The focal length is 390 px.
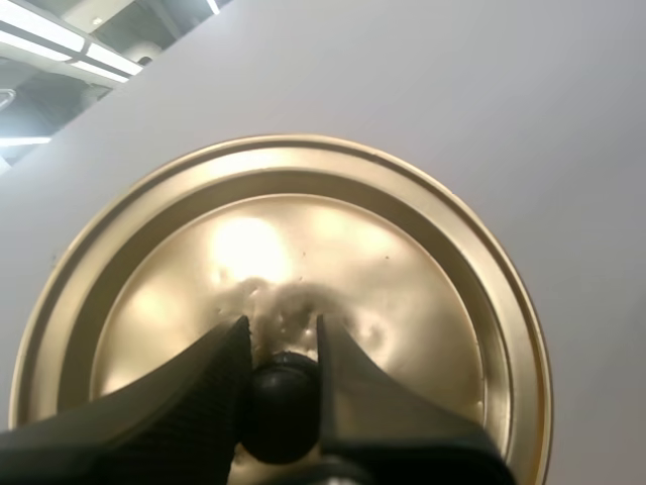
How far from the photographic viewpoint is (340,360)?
88 mm

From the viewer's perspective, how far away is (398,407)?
0.064m

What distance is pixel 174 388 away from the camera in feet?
0.252

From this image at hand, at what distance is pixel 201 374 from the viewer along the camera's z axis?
8.5cm

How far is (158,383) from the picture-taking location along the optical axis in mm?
79
